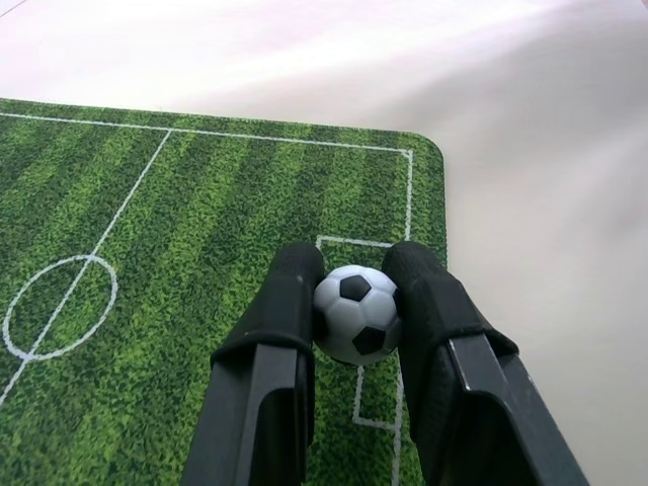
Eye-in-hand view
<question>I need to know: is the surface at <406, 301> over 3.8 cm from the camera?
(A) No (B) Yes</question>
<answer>B</answer>
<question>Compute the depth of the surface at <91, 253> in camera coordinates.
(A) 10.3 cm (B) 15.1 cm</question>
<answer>B</answer>
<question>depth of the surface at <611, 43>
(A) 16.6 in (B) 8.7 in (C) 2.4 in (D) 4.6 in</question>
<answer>B</answer>
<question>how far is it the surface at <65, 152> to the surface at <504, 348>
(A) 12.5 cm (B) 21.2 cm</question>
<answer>B</answer>
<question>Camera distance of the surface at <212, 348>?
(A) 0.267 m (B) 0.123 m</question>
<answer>B</answer>
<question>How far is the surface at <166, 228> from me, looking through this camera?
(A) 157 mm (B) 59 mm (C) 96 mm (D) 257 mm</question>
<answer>A</answer>
